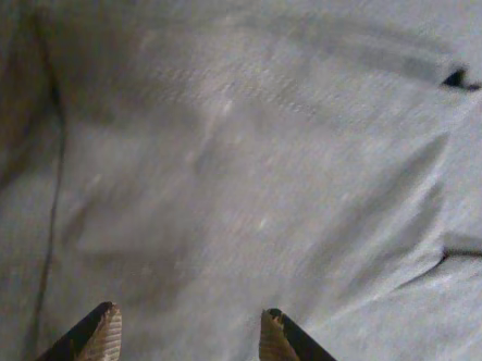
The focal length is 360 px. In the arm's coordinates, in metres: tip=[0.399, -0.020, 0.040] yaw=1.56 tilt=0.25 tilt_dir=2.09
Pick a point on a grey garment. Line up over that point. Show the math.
Grey garment: at (171, 159)
Spot straight below the gripper: (164, 243)
Gap right in the picture ≈ 0.004 m
Gap up in the picture ≈ 0.033 m
Picture right, in the arm's axes = (cos(yaw), sin(yaw)) = (cos(1.56), sin(1.56)) = (0.011, 1.000)
Picture up, in the arm's axes = (-sin(yaw), cos(yaw)) = (-1.000, 0.011)
Move = gap right · picture right + gap up · picture up = 0.004 · (0.011, 1.000) + 0.033 · (-1.000, 0.011) = (-0.033, 0.004) m
Goal = tip + move = (0.399, -0.020) + (-0.033, 0.004) = (0.366, -0.016) m
Length of the move = √((-0.033)² + 0.004²) = 0.033 m
Already lined up (within 0.02 m)? 0.033 ≥ 0.02, so no
